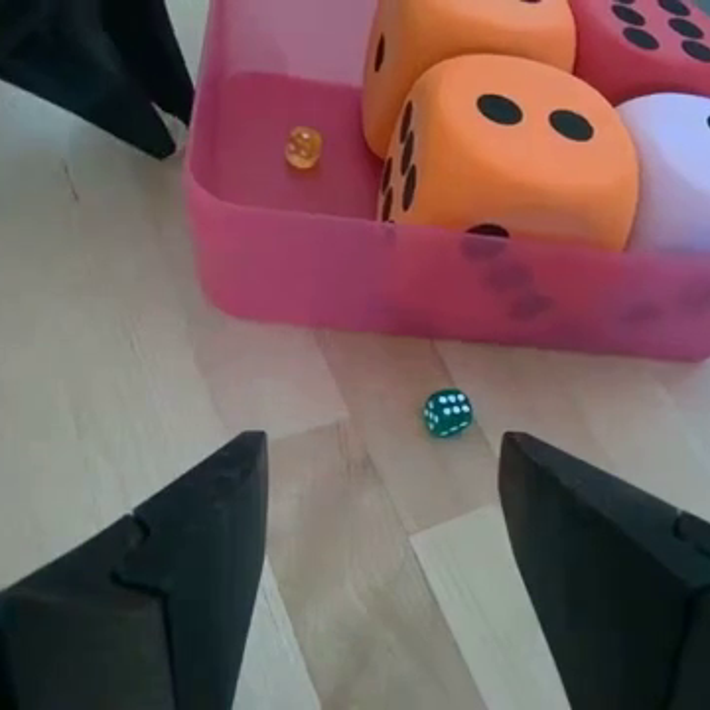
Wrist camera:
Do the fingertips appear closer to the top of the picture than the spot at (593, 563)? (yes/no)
Yes.
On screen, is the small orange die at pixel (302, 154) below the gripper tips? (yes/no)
No.
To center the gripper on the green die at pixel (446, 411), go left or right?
It's right for the green die at pixel (446, 411).
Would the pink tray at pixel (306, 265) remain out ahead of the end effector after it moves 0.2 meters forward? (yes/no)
No
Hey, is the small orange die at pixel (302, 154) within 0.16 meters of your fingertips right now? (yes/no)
No
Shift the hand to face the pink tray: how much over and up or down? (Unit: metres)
I'd say 0.020 meters left and 0.009 meters up.
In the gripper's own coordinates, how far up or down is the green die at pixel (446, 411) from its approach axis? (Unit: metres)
Shift 0.045 meters down.
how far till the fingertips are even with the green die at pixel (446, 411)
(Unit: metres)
The green die at pixel (446, 411): 0.116 meters.
